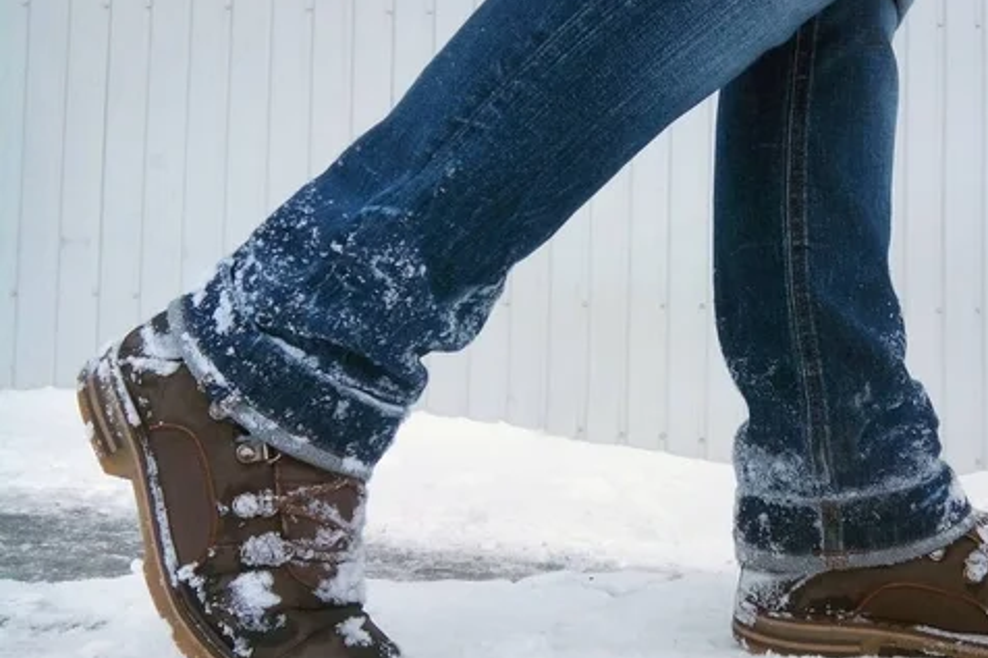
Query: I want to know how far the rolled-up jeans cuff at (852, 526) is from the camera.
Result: ~1098 mm.
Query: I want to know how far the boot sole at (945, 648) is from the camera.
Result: ~1082 mm.
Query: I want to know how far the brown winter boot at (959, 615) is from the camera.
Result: ~1082 mm.
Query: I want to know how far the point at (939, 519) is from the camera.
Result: ~1098 mm.
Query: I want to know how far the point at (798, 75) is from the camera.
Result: ~1122 mm.
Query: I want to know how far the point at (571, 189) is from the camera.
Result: ~903 mm.
